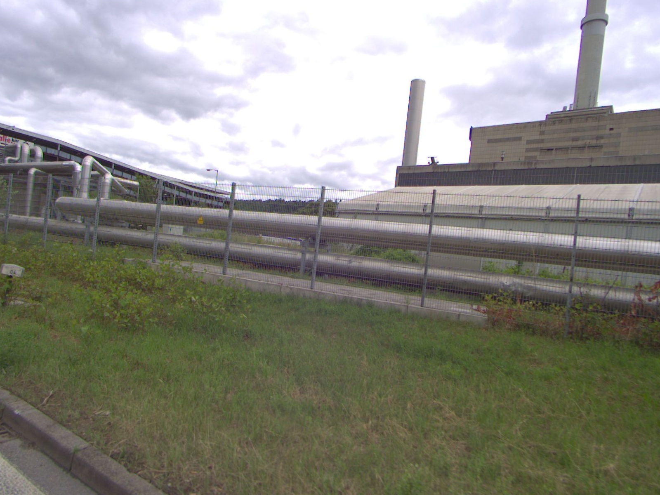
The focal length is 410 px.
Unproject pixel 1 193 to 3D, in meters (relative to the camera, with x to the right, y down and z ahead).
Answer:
(-13.36, -2.10, 16.35)

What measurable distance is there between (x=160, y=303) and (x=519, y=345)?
6060 mm

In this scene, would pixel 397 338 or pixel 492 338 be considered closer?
pixel 397 338

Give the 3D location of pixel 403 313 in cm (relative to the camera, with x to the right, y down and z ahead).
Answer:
(147, 128, 822)

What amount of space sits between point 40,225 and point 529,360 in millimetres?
14930

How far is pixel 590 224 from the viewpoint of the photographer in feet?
77.4

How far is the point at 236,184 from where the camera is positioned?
10368 mm

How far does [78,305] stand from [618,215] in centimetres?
2589

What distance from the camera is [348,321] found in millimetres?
7353

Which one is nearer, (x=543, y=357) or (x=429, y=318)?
(x=543, y=357)

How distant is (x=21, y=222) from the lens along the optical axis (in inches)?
554

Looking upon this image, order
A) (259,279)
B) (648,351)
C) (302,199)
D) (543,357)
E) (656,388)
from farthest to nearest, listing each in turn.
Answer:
(259,279)
(302,199)
(648,351)
(543,357)
(656,388)

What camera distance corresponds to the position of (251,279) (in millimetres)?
10324

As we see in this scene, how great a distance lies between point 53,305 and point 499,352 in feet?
22.4

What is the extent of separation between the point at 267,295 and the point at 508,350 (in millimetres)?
4990

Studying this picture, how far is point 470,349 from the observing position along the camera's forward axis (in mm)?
6168

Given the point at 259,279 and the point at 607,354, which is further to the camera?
the point at 259,279

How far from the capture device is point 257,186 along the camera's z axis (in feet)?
33.0

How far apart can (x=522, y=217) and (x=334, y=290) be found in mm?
20104

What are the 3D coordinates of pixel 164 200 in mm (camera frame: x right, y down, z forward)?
(-4582, -1253, 11223)

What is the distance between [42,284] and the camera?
7.96m

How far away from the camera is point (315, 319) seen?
7466mm

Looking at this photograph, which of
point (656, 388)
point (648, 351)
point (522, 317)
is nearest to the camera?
point (656, 388)
